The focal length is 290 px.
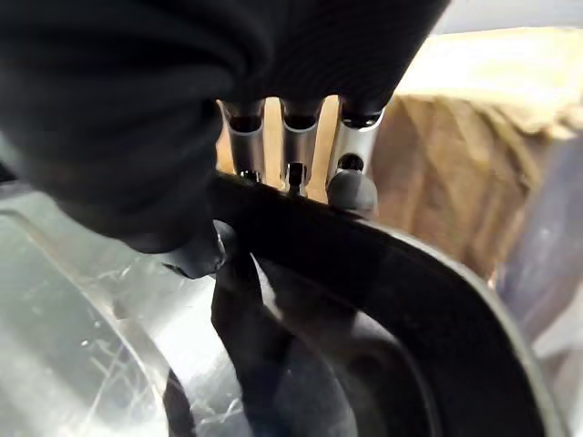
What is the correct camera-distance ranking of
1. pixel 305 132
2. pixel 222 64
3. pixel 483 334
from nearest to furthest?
pixel 222 64, pixel 483 334, pixel 305 132

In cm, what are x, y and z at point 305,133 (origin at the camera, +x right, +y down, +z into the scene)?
(1.3, -4.5, 13.0)

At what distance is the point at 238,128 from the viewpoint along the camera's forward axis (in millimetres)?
128

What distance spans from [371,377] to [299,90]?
0.122 meters

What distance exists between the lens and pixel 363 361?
0.438 feet

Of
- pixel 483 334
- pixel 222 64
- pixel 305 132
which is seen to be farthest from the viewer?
pixel 305 132

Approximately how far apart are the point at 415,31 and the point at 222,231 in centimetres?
11.8

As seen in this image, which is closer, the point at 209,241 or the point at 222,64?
the point at 222,64

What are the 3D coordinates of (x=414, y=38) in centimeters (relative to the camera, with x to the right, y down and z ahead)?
(3.1, -4.4, 6.5)

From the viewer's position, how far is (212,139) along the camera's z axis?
6.7 centimetres

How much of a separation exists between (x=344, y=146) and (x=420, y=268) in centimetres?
5.6

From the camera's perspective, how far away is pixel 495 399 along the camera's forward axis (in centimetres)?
8.1

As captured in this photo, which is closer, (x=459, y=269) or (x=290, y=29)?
(x=290, y=29)

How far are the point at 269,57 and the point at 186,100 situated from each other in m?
0.025

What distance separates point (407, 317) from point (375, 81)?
9.0 centimetres

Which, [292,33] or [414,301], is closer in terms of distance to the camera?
[292,33]

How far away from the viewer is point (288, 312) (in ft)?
0.475

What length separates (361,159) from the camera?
120mm

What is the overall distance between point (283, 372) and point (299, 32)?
15.1 centimetres

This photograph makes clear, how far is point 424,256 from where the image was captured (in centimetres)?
10.8

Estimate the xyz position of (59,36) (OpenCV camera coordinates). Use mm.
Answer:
(-27, -25, 36)

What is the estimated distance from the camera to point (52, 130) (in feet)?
0.153

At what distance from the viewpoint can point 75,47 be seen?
0.125ft
